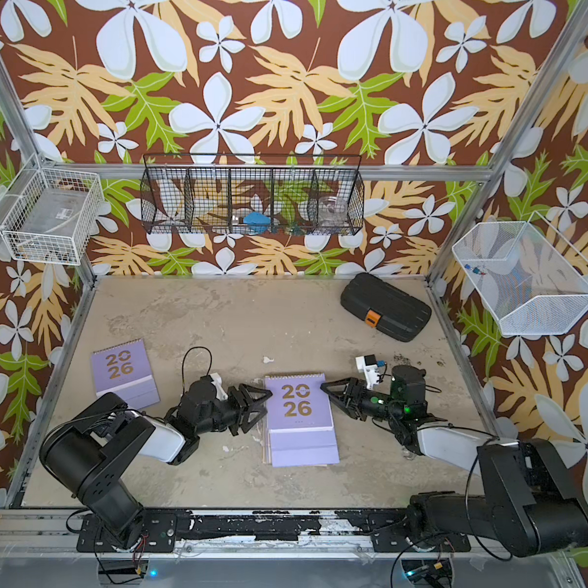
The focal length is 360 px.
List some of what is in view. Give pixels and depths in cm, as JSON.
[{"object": "black wire basket back", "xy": [207, 194], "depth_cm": 100.9}, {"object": "black base rail", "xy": [388, 530], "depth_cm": 75.6}, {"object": "black tool case orange latch", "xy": [398, 314], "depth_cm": 106.1}, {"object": "blue object in basket", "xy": [258, 224], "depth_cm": 94.5}]
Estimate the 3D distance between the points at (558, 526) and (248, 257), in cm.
97.6
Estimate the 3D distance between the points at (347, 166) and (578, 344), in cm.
63.5
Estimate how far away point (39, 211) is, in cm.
87.9
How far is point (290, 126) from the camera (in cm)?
87.7
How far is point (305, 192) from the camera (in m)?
0.99
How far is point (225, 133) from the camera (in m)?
0.89
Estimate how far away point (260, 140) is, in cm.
90.4
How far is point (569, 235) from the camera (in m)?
0.74
